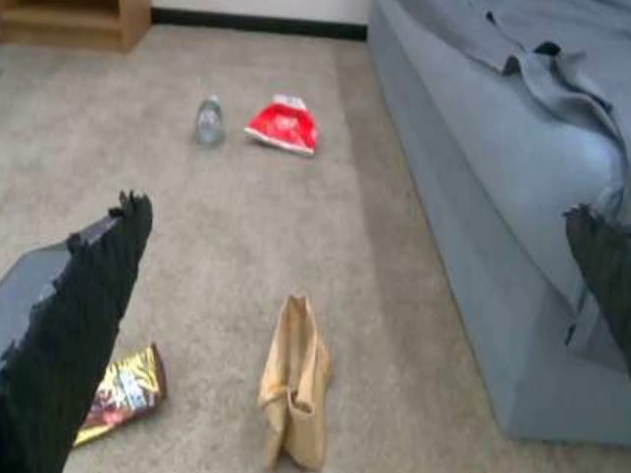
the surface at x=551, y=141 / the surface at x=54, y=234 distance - 75.7 centimetres
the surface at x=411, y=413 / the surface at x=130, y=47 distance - 135.3 centimetres
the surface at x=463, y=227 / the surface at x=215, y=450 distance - 42.4 centimetres
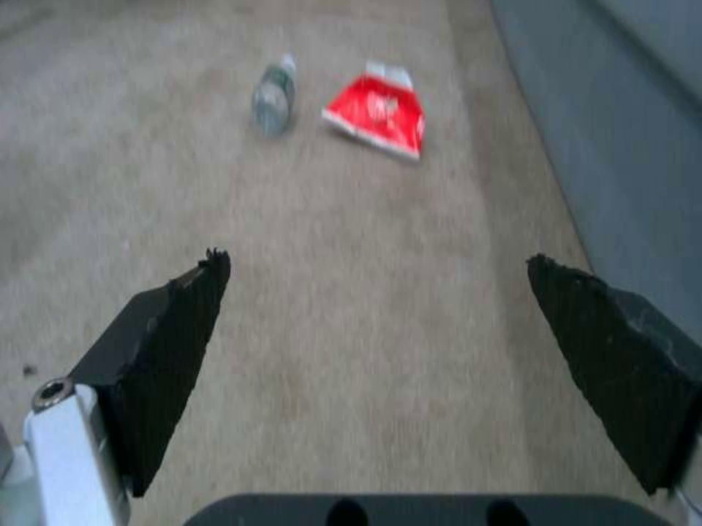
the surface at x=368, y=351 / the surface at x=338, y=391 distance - 4.6 centimetres
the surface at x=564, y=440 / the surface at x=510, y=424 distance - 4.7 centimetres
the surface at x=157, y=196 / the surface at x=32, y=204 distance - 15.1 centimetres
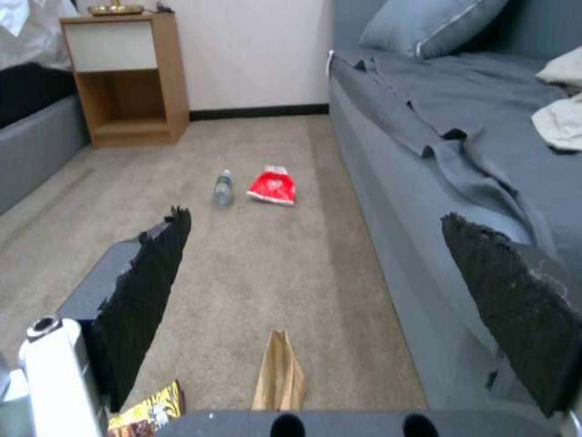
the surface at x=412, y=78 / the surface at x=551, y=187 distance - 50.8 centimetres
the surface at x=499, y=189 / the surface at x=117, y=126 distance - 166.6 centimetres
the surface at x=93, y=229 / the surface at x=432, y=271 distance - 98.5 centimetres
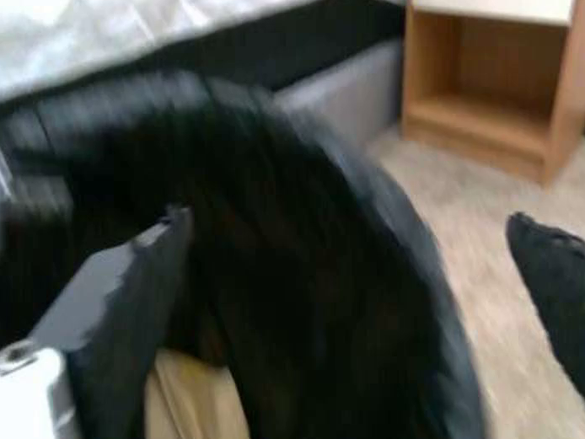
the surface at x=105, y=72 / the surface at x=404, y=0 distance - 81.9 centimetres
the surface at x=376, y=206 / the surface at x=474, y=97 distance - 113.8 centimetres
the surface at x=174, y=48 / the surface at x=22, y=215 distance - 56.6 centimetres
